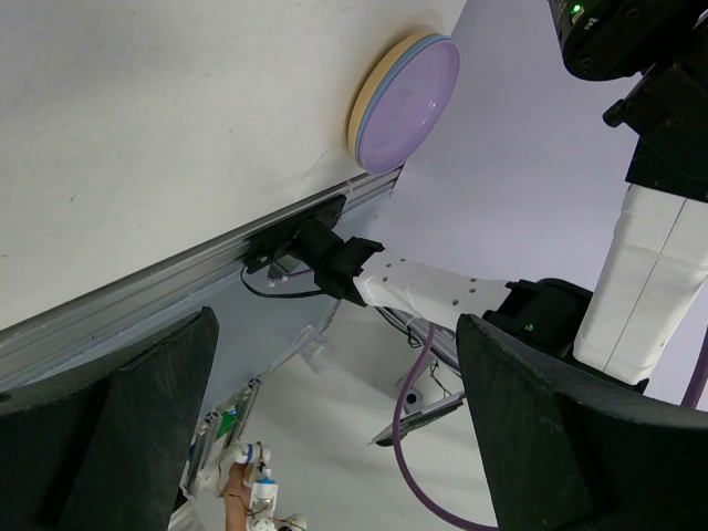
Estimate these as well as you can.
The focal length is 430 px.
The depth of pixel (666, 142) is 0.204 meters.
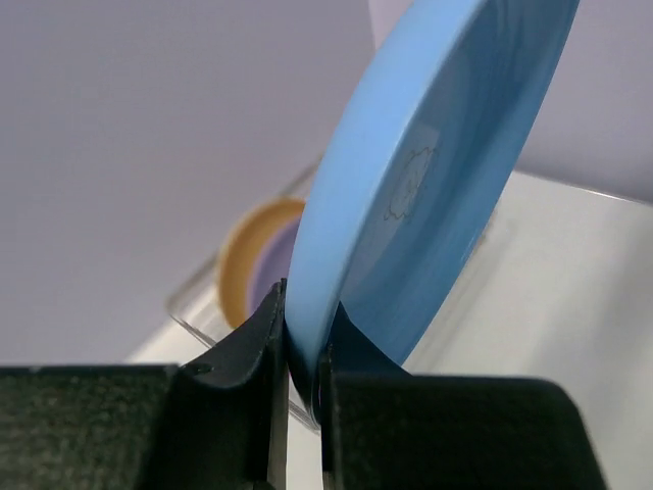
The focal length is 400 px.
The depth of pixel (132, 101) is 0.505 meters.
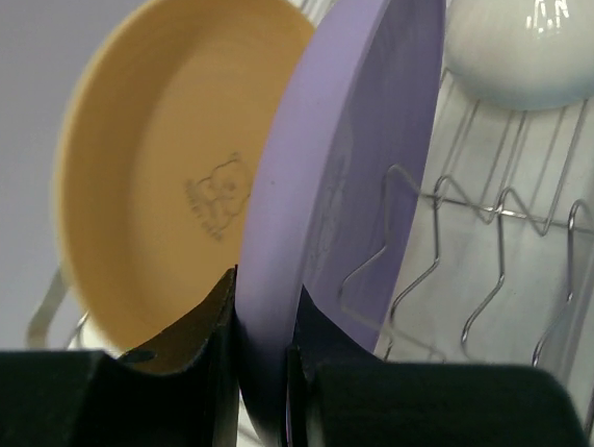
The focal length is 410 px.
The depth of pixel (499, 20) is 0.241 meters.
